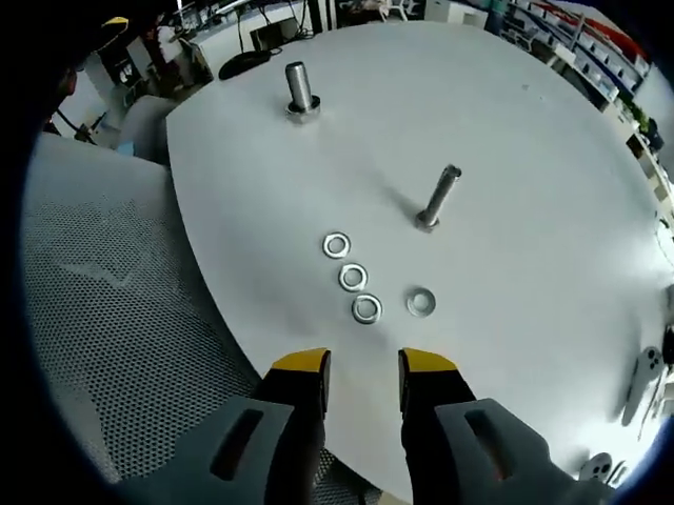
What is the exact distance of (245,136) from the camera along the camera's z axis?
0.644ft

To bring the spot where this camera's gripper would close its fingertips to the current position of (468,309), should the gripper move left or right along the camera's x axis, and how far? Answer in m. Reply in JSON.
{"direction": "right", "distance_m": 0.063}

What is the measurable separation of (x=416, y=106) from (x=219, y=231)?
0.230 meters

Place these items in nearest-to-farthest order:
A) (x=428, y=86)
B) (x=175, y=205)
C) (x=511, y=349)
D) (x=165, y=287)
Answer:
(x=511, y=349), (x=165, y=287), (x=175, y=205), (x=428, y=86)

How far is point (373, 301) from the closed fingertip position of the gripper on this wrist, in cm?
2.7

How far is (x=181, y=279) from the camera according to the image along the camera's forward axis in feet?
0.524

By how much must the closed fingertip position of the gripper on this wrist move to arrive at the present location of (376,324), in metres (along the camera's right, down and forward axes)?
(0.002, -0.012, 0.003)

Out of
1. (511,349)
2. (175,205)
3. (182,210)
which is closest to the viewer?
(511,349)

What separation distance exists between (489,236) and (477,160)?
7.8cm

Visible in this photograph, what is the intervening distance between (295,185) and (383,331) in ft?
0.414

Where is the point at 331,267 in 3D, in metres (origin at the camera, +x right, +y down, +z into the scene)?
(-0.015, 0.009, 0.144)

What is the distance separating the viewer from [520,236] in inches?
5.72

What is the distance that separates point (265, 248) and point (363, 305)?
0.261ft

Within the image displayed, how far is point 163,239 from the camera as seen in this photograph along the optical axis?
0.169 m

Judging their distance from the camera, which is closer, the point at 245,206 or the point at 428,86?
the point at 245,206

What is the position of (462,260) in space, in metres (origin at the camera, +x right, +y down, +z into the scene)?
(0.074, 0.005, 0.141)

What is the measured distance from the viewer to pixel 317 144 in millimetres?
181

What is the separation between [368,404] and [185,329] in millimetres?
148

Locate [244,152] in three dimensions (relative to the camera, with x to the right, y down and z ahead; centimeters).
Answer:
(-11.0, -10.2, 18.7)

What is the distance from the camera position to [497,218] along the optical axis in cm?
15.1

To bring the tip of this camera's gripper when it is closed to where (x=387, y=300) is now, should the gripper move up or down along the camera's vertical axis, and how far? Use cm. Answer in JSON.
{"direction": "up", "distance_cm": 2.6}

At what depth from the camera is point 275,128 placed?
0.195m

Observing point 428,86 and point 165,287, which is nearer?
point 165,287

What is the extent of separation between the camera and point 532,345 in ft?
0.384

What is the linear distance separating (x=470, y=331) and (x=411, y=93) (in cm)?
25.4

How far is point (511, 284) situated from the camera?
13.4cm

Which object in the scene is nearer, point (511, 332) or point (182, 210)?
point (511, 332)
